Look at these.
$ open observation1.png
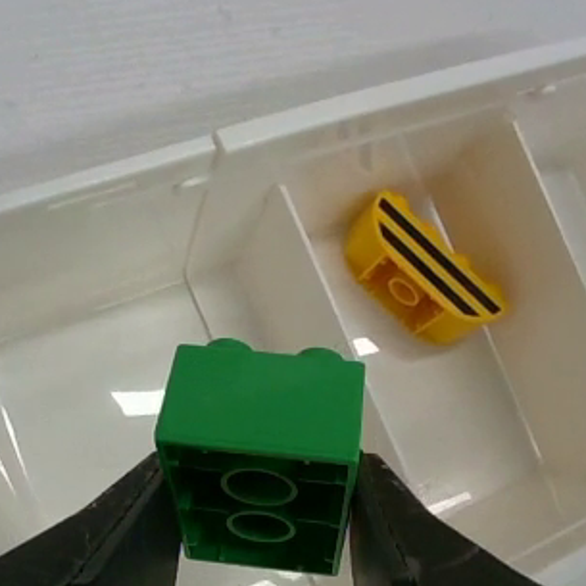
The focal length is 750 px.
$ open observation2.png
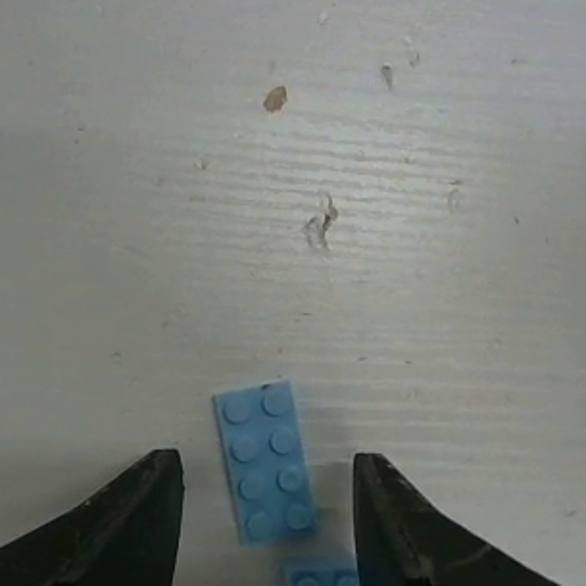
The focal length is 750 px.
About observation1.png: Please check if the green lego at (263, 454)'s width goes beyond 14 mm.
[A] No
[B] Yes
B
